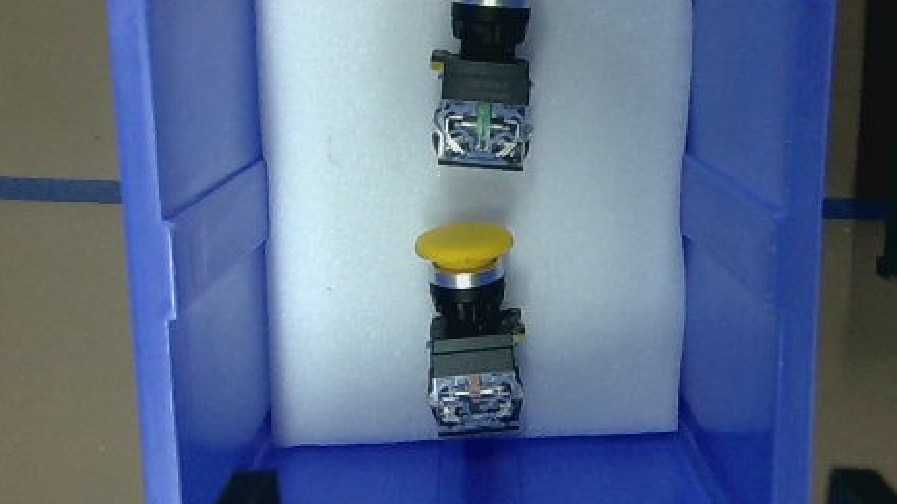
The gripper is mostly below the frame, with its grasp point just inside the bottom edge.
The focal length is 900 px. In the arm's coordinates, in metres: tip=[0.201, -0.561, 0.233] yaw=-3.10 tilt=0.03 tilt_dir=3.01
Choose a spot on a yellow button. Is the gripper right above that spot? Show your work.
Yellow button: pixel (458, 247)
Where the gripper would land: (512, 244)
Offset right in the picture ≈ -0.022 m
Offset up in the picture ≈ 0.004 m
Picture right, in the arm's axes = (cos(yaw), sin(yaw)) = (cos(-3.10), sin(-3.10)) = (-0.999, -0.042)
Picture up, in the arm's axes = (-sin(yaw), cos(yaw)) = (0.042, -0.999)
Move = offset right · picture right + offset up · picture up = -0.022 · (-0.999, -0.042) + 0.004 · (0.042, -0.999) = (0.022, -0.003) m
New position = tip + move = (0.201, -0.561) + (0.022, -0.003) = (0.223, -0.564) m
Length of the move = √(0.022² + (-0.003)²) = 0.022 m
Lined up (within 0.02 m)? 0.022 ≥ 0.02, so no
